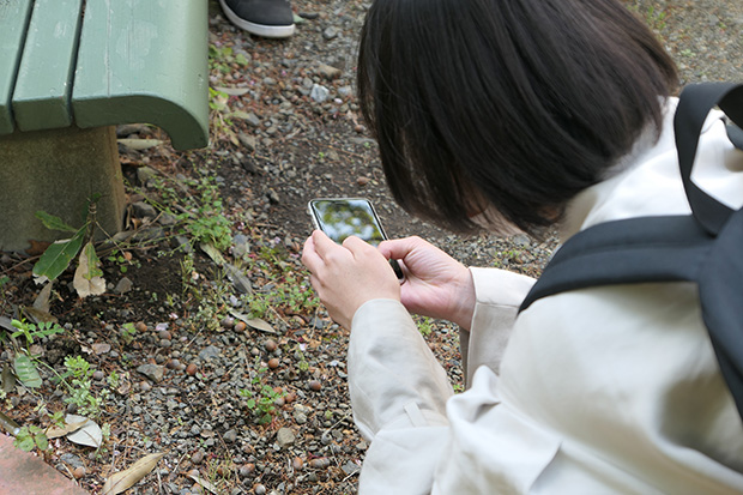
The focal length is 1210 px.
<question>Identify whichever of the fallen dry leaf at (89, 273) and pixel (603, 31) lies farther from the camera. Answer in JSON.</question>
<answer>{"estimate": "fallen dry leaf at (89, 273)"}</answer>
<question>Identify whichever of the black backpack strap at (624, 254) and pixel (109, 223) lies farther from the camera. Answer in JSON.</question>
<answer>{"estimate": "pixel (109, 223)"}</answer>
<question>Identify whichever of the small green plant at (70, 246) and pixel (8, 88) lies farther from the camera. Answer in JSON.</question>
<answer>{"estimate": "small green plant at (70, 246)"}</answer>
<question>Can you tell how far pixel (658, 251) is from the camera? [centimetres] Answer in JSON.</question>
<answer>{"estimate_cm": 124.5}</answer>
